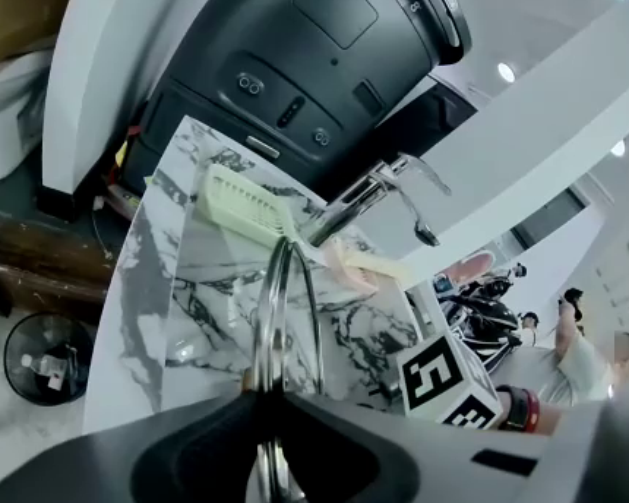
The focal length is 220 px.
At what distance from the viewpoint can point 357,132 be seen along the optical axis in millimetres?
618

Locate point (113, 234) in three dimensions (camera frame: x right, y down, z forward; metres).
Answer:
(-0.596, -0.075, 0.499)

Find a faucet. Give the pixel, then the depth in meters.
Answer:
[381, 186], 0.275 meters

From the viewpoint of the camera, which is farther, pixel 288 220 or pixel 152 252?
pixel 288 220

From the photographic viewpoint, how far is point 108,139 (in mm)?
510

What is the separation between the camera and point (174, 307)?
0.789ft

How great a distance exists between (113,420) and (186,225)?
0.657 ft

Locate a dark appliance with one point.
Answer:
(337, 19)

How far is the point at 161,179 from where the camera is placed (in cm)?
13.1

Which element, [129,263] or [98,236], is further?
[98,236]

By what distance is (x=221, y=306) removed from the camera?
0.981ft

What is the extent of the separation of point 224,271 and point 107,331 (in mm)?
231

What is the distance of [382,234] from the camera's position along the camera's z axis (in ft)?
2.06

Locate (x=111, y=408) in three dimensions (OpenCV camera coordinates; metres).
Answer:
(-0.070, 0.055, 0.044)

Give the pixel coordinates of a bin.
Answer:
[51,356]

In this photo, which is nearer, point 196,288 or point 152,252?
point 152,252

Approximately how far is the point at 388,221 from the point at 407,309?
0.30 m

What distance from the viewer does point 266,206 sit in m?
0.29

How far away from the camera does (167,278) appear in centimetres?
9.4

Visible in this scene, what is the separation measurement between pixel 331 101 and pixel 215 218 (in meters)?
0.48
